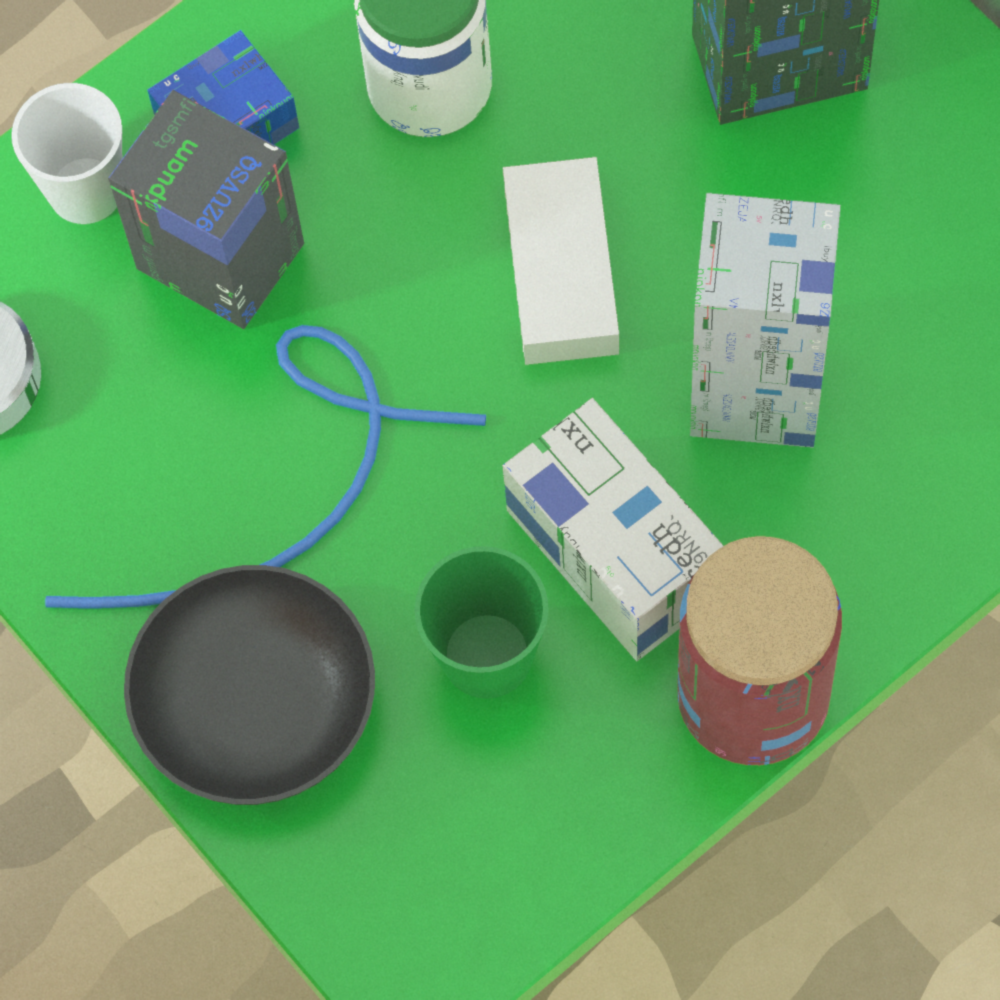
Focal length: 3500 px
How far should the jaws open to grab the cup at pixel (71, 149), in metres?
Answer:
Approximately 0.06 metres
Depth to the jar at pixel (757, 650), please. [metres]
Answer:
Approximately 1.85 metres
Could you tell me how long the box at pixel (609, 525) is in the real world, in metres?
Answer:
Approximately 0.12 metres
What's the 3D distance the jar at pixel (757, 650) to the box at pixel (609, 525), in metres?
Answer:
Approximately 0.15 metres
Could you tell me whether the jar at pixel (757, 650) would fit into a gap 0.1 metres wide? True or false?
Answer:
True
